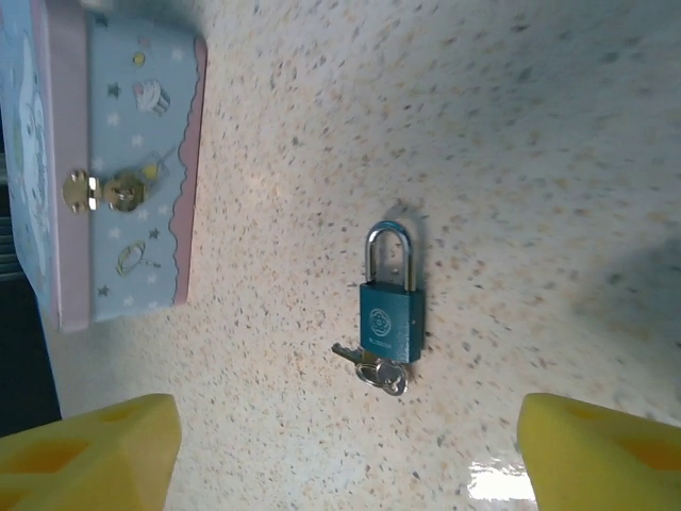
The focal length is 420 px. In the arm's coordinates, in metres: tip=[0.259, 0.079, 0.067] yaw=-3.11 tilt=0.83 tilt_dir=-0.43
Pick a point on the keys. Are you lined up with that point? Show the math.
Keys: pixel (375, 369)
Spot straight below the gripper: (474, 350)
Gap right in the picture ≈ -0.036 m
Gap up in the picture ≈ -0.015 m
Picture right, in the arm's axes = (cos(yaw), sin(yaw)) = (cos(-3.11), sin(-3.11)) = (-1.000, -0.032)
Picture up, in the arm's axes = (-sin(yaw), cos(yaw)) = (0.032, -1.000)
Move = gap right × picture right + gap up × picture up = -0.036 × (-1.000, -0.032) + (-0.015) × (0.032, -1.000) = (0.036, 0.016) m
Goal = tip + move = (0.259, 0.079) + (0.036, 0.016) = (0.295, 0.095) m
Length of the move = √(0.036² + 0.016²) = 0.039 m
Lined up (within 0.02 m)? 0.039 ≥ 0.02, so no
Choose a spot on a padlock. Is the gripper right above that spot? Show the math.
Padlock: pixel (393, 319)
Spot straight below the gripper: (474, 350)
Gap right in the picture ≈ -0.025 m
Gap up in the picture ≈ 0.008 m
Picture right, in the arm's axes = (cos(yaw), sin(yaw)) = (cos(-3.11), sin(-3.11)) = (-1.000, -0.032)
Picture up, in the arm's axes = (-sin(yaw), cos(yaw)) = (0.032, -1.000)
Move = gap right × picture right + gap up × picture up = -0.025 × (-1.000, -0.032) + 0.008 × (0.032, -1.000) = (0.025, -0.007) m
Goal = tip + move = (0.259, 0.079) + (0.025, -0.007) = (0.284, 0.072) m
Length of the move = √(0.025² + (-0.007)²) = 0.026 m
Lined up (within 0.02 m)? 0.026 ≥ 0.02, so no
